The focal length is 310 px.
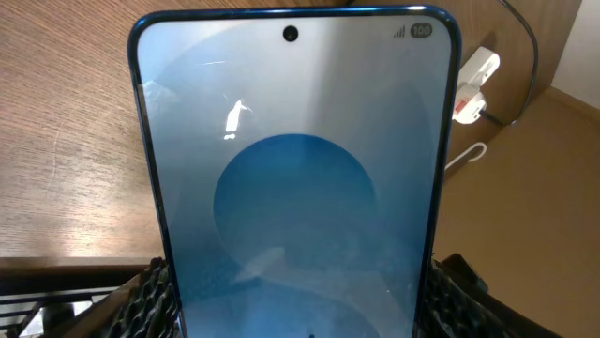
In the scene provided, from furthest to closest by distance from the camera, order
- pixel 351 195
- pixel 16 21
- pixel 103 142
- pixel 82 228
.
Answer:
pixel 82 228 > pixel 103 142 > pixel 16 21 > pixel 351 195

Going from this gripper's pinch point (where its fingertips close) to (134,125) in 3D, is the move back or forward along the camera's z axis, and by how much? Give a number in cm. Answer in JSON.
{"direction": "forward", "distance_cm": 14.2}

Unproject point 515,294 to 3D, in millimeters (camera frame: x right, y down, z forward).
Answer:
(506, 295, 711)

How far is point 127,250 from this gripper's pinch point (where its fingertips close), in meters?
0.305

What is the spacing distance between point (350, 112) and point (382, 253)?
0.041m

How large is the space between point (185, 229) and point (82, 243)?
0.901 feet

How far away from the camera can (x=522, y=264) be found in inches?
28.33

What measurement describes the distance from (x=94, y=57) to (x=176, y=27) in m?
0.164

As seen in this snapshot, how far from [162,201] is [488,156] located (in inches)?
36.78

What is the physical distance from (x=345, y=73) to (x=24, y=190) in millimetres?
267

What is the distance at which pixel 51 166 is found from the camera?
223 millimetres

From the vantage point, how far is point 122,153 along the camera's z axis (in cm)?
24.8

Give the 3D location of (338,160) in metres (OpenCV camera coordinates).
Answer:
(0.010, -0.002, 0.079)

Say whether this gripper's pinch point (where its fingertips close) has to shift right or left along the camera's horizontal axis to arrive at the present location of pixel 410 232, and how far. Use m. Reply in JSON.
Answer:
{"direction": "right", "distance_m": 0.031}

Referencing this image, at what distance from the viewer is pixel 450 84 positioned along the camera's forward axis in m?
0.072

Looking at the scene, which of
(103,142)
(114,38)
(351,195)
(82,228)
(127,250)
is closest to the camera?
(351,195)

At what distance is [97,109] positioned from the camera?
214 mm

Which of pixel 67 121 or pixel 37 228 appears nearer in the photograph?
pixel 67 121

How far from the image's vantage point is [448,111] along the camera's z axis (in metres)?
0.074

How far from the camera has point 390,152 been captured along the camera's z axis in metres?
0.077

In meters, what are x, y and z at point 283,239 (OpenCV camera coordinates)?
(-0.005, 0.020, 0.086)

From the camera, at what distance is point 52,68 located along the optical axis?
7.22 inches

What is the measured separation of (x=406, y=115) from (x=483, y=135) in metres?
0.826

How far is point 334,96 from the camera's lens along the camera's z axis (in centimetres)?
7.4

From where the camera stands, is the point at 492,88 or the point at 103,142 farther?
the point at 492,88

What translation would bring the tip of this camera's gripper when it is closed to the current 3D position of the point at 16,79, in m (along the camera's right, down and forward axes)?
(-0.166, -0.087, 0.082)
